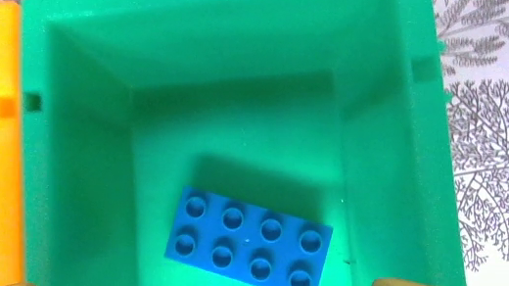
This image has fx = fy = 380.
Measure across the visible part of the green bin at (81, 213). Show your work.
True size ≈ 11.9 cm
Edge pixels: (24, 177), (451, 166)
Size in the image = √((451 - 24)² + (177 - 166)²) = 427 px
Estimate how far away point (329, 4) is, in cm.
11.2
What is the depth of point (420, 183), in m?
0.10
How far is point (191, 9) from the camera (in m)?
0.11
